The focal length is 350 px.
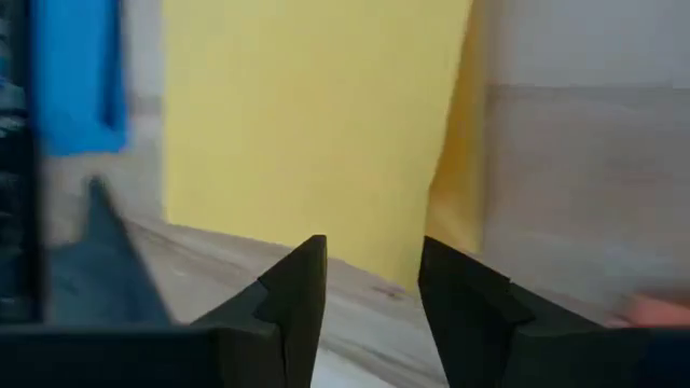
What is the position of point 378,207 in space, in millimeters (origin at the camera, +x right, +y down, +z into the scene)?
(16, 6, 158)

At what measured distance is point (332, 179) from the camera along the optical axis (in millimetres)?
173

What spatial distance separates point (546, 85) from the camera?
4.57 inches

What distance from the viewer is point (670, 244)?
99 mm

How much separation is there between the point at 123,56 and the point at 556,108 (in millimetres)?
339

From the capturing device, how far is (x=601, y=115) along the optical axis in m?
0.108

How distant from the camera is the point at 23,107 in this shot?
421 mm

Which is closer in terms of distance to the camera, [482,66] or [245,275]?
[482,66]

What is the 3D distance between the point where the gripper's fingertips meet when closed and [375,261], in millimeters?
53

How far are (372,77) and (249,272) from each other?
0.460 ft

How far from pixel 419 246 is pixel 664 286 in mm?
77

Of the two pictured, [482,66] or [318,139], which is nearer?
[482,66]

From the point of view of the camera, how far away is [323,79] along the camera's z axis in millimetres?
172

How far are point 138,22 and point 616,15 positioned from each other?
323 millimetres

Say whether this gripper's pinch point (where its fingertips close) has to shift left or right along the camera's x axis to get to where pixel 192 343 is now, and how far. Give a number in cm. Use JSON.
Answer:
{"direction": "left", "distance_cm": 2.5}

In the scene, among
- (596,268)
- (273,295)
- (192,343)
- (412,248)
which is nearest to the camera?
(192,343)

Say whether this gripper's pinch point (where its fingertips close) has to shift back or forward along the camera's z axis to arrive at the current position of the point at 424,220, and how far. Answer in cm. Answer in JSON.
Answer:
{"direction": "forward", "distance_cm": 3.6}

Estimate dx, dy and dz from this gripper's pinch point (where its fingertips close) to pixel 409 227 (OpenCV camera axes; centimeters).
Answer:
(1.7, -0.4, 4.1)

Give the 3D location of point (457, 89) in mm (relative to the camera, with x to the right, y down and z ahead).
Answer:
(43, -40, 134)

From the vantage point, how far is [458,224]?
13.6cm

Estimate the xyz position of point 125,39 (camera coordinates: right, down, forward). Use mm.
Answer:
(-190, -134, 300)

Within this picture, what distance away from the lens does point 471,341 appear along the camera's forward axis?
0.072 meters

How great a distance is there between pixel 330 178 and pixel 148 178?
0.652 ft

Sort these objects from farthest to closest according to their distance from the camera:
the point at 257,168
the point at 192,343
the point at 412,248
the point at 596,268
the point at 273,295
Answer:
1. the point at 257,168
2. the point at 412,248
3. the point at 596,268
4. the point at 273,295
5. the point at 192,343

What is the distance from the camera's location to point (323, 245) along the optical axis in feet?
0.309

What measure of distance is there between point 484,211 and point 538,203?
1.8 centimetres
